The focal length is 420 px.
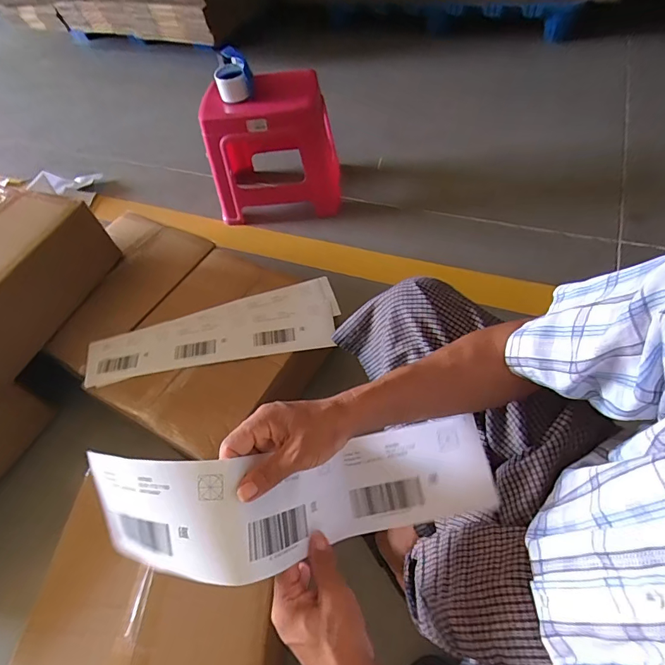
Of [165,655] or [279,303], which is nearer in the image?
[165,655]

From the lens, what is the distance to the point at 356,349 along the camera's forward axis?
0.638 meters

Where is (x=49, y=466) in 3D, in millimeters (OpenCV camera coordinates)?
(-603, 286, 887)

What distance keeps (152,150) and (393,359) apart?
1.402m

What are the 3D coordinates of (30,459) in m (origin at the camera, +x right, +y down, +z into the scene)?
(-0.634, 0.267, 0.872)

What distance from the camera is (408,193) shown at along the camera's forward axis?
1.239 meters

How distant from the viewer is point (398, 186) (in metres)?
1.250

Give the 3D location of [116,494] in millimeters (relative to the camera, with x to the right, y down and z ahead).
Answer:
(-195, 147, 376)

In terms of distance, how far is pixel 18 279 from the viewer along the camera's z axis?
79.4 cm

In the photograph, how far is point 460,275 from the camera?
102.0 cm

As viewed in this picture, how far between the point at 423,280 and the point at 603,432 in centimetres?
26.1

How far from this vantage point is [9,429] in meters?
0.836

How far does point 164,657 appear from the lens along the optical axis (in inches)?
20.34

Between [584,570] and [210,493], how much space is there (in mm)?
281

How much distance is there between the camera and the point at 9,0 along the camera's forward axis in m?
1.675

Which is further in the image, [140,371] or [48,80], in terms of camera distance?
[48,80]

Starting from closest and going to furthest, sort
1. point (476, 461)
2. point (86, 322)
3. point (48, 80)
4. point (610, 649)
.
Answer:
1. point (610, 649)
2. point (476, 461)
3. point (86, 322)
4. point (48, 80)

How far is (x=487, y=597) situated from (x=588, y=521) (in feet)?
0.454

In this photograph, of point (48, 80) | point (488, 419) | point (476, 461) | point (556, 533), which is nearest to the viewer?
point (556, 533)

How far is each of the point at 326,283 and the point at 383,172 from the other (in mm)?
582

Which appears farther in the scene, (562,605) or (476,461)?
(476,461)

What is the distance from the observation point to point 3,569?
2.536 feet

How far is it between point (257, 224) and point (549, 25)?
1209mm
